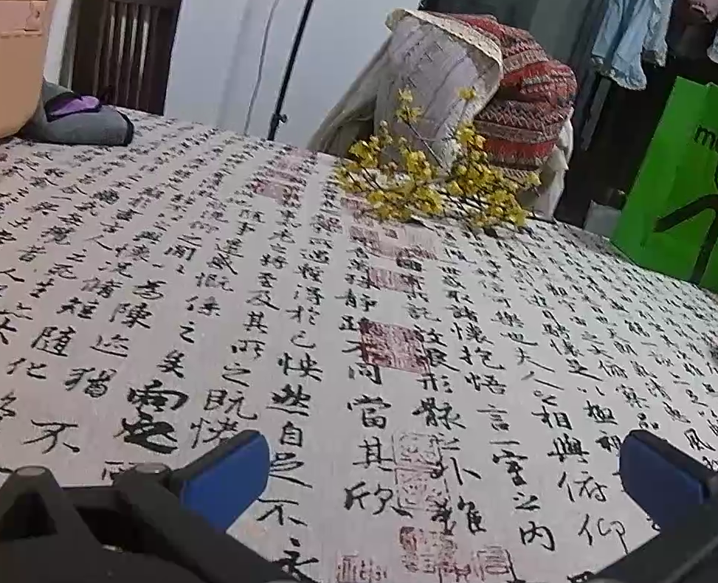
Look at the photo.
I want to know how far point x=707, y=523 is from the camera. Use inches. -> 2.6 inches.
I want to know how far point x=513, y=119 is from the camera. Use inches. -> 45.7 inches.
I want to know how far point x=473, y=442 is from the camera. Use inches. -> 9.9 inches.
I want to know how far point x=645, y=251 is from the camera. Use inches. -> 27.0 inches.
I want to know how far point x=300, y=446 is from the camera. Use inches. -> 8.7 inches.
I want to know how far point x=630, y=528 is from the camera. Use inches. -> 8.4 inches.
